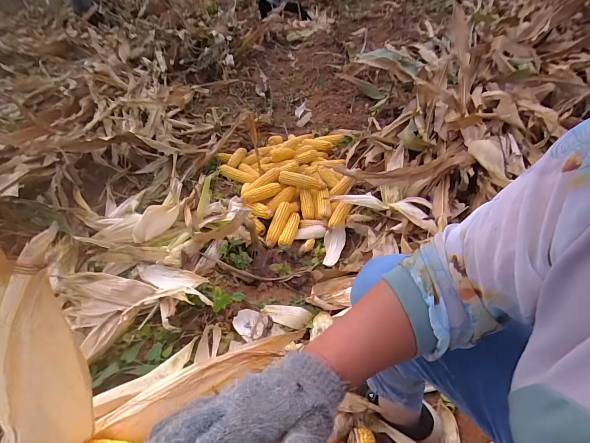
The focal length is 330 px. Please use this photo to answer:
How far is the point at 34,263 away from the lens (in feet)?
0.710

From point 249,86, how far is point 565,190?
2.731 metres

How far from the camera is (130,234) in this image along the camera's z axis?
3.810 ft

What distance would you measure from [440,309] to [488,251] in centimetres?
7.7

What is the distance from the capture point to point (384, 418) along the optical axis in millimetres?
692

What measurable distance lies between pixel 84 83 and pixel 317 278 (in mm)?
1990

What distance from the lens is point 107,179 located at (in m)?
1.623

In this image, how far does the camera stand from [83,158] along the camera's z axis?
5.083 feet

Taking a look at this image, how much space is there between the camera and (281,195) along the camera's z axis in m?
1.339

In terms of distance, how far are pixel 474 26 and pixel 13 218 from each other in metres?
2.666

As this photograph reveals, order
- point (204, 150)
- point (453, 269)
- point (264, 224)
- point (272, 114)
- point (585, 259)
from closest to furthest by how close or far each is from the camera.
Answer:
point (585, 259), point (453, 269), point (264, 224), point (204, 150), point (272, 114)

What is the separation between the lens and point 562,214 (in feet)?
0.732

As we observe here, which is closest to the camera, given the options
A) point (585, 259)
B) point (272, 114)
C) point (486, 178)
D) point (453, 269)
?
point (585, 259)

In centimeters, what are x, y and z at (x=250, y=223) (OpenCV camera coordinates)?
(-14.8, 0.8, 110.2)

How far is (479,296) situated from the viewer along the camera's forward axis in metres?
0.329

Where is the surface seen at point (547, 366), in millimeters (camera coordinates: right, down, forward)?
(197, 113, 258)

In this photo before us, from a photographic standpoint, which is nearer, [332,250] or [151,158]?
[332,250]

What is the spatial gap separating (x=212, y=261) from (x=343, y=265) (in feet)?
1.461

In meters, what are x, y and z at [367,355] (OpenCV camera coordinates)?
(0.072, 0.133, 0.328)

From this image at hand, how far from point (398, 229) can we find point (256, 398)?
932 millimetres

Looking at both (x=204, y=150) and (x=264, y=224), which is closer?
(x=264, y=224)

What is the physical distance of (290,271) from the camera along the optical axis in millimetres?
1117

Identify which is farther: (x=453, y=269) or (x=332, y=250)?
(x=332, y=250)
